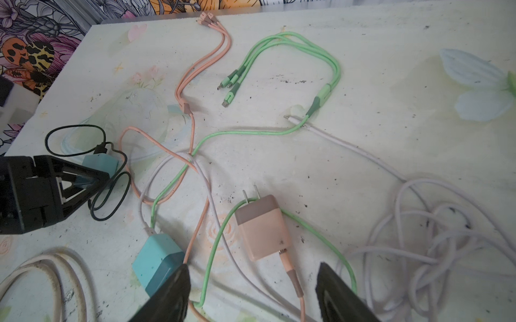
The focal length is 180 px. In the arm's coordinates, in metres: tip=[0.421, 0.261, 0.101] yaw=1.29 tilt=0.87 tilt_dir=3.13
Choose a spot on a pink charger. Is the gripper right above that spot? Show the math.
Pink charger: pixel (262, 231)
Where the gripper would land: (278, 259)
Error right in the image: about -0.009 m
Error up in the image: about 0.023 m
Image right, in the arm's axes = (cos(yaw), sin(yaw)) = (cos(1.29), sin(1.29)) = (0.277, 0.961)
Image up, in the arm's axes = (-sin(yaw), cos(yaw)) = (-0.961, 0.277)
Move = error right * image right + error up * image up = -0.009 * (0.277, 0.961) + 0.023 * (-0.961, 0.277) = (-0.025, -0.002) m
Target = tip + move = (0.421, 0.261) + (-0.025, -0.002) = (0.396, 0.259) m
Distance to move = sqrt((-0.025)^2 + (-0.002)^2) = 0.025 m
Lined up (within 0.02 m)? 0.025 >= 0.02, so no
